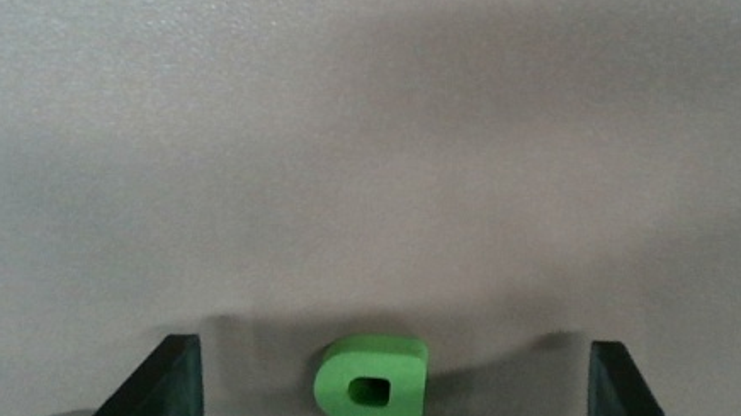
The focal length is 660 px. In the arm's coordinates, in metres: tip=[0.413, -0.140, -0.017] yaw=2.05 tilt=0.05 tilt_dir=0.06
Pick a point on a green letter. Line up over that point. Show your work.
Green letter: at (369, 382)
Spot straight below the gripper: (395, 371)
Error right in the picture ≈ -0.005 m
Error up in the picture ≈ 0.003 m
Picture right, in the arm's axes = (cos(yaw), sin(yaw)) = (cos(2.05), sin(2.05)) = (-0.461, 0.887)
Picture up, in the arm's axes = (-sin(yaw), cos(yaw)) = (-0.887, -0.461)
Move = error right × picture right + error up × picture up = -0.005 × (-0.461, 0.887) + 0.003 × (-0.887, -0.461) = (0.000, -0.006) m
Goal = tip + move = (0.413, -0.140) + (0.000, -0.006) = (0.413, -0.146) m
Distance to move = √(0.000² + (-0.006)²) = 0.006 m
Lined up already (within 0.02 m)? 0.006 < 0.02, so yes
